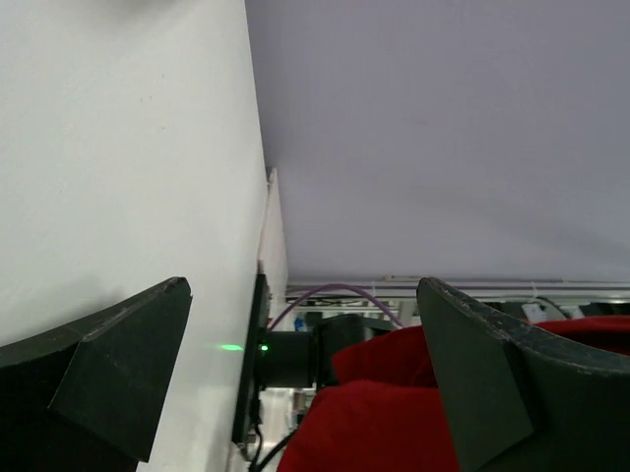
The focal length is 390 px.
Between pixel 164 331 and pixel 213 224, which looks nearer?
pixel 164 331

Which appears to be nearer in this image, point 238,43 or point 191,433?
point 191,433

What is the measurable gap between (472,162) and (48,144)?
0.579m

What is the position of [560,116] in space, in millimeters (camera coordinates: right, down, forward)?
(332, -171, 520)

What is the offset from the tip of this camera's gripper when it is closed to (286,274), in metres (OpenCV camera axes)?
(-0.057, 0.051, 0.633)

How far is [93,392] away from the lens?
0.086 metres

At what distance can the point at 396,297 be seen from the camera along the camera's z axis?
0.797m

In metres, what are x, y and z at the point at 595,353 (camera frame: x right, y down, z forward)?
(0.054, 0.022, 0.074)

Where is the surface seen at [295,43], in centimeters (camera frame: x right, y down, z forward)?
(-2.7, -23.8, 46.1)

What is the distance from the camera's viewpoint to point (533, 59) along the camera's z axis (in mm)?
466

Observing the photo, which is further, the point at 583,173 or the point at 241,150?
the point at 583,173

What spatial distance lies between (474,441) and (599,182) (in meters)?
0.665

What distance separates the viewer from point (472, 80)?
487 millimetres

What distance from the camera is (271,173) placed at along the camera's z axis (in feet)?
1.911

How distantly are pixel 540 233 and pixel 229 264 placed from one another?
607 mm

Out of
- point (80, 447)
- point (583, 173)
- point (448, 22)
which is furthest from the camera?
point (583, 173)

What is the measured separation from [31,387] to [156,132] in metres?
0.122

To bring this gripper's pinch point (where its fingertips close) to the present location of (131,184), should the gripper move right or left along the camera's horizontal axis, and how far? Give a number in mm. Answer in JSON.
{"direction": "left", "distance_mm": 65}

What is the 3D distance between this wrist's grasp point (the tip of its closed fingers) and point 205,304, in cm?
12.6

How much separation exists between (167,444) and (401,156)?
493 millimetres

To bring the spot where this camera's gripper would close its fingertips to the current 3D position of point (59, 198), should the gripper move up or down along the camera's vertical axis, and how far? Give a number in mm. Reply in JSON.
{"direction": "up", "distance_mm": 28}

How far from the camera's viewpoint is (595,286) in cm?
80.4

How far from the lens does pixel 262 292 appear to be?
0.455m

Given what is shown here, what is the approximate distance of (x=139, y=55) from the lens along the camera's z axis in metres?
0.147

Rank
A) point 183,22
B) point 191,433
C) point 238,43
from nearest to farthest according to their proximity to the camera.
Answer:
1. point 183,22
2. point 191,433
3. point 238,43

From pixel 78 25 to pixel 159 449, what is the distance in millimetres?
176

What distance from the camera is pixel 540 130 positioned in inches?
21.13
